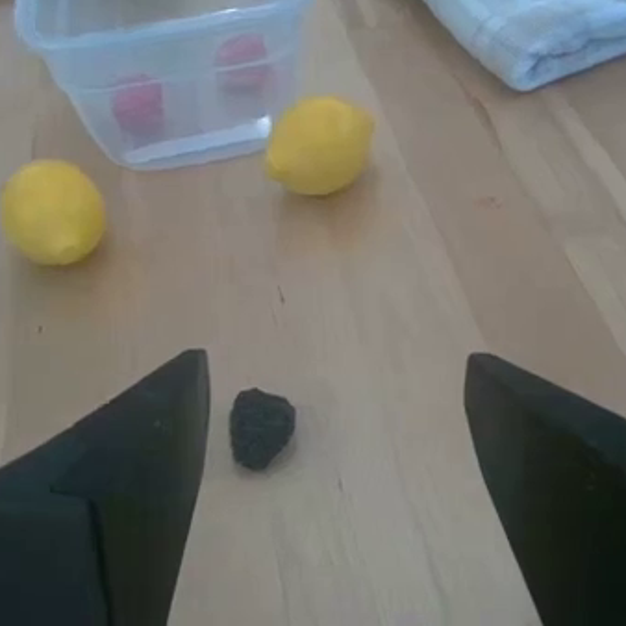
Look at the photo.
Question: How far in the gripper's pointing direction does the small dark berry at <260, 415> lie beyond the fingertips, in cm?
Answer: 8.5 cm.

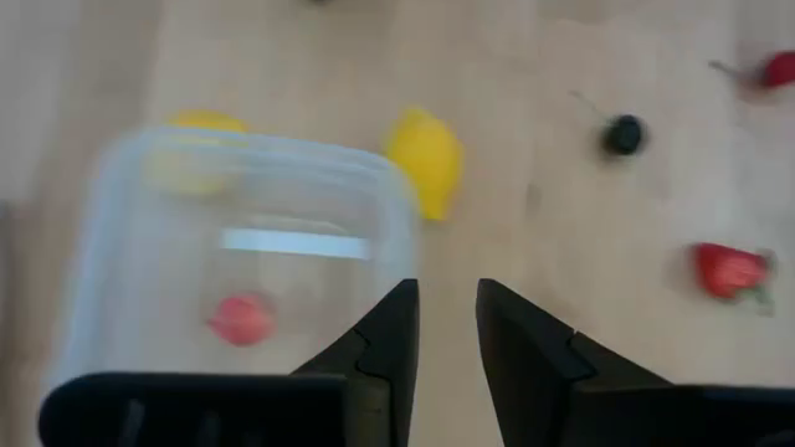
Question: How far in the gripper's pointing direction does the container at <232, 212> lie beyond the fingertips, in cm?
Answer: 12.0 cm.

